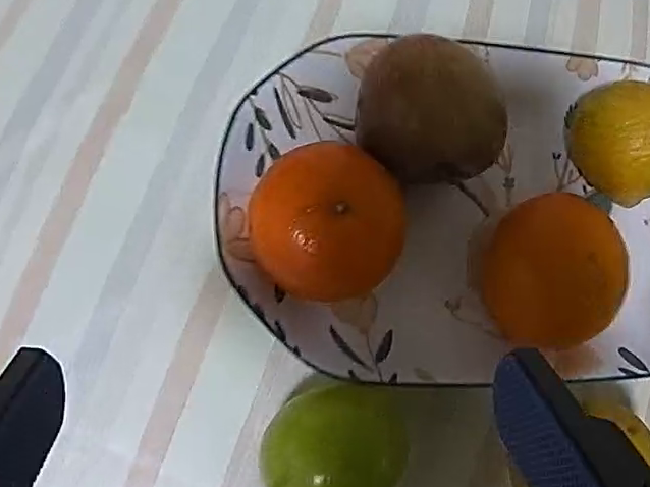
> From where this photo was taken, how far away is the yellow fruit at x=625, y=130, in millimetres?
242
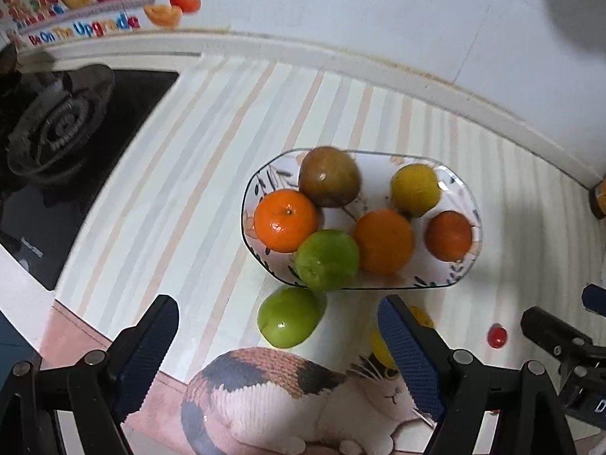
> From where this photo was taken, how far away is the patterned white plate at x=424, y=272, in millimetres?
277
